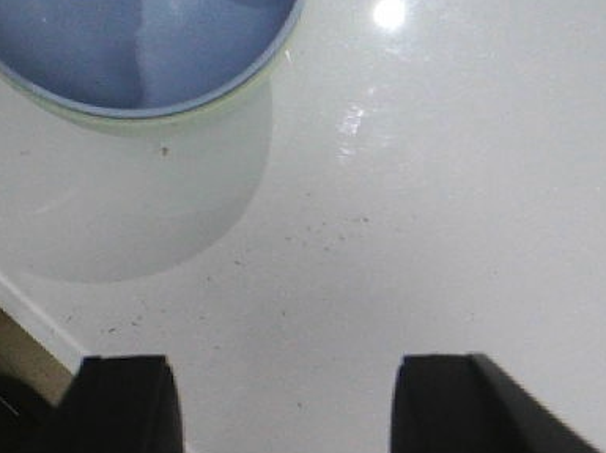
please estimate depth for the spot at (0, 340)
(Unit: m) Roughly 0.978 m.
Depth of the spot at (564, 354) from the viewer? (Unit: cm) 32.5 cm.
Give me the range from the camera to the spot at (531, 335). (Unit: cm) The camera is 32.6 cm from the spot at (531, 335).
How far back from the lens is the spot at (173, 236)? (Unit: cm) 32.5 cm from the camera.
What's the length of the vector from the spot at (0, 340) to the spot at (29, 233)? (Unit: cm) roughly 72.4 cm
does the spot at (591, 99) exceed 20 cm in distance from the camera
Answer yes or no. yes
